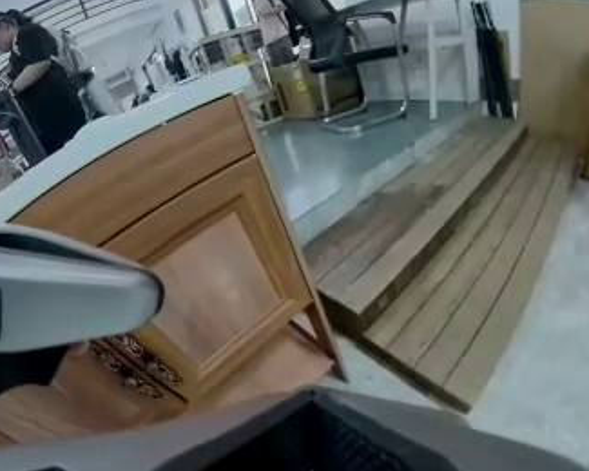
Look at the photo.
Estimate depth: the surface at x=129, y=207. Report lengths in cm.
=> about 26.5 centimeters
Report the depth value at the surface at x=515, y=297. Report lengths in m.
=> about 0.620 meters
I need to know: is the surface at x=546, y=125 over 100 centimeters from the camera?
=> yes
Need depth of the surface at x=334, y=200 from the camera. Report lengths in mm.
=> about 1004 millimeters
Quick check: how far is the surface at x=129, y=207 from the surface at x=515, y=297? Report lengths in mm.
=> about 897 millimeters
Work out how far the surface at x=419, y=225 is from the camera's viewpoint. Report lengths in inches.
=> about 33.6 inches
